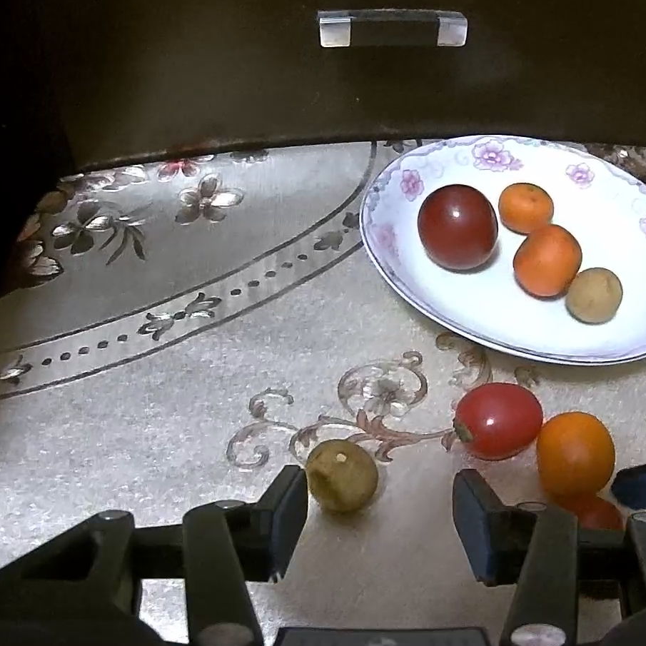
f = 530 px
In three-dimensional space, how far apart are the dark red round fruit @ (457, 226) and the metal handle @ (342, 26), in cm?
14.4 centimeters
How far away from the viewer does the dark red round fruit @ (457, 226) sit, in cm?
24.7 centimeters
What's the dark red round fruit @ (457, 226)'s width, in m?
0.039 meters
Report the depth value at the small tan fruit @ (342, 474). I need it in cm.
17.9 centimeters
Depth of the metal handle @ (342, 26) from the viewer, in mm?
267 millimeters
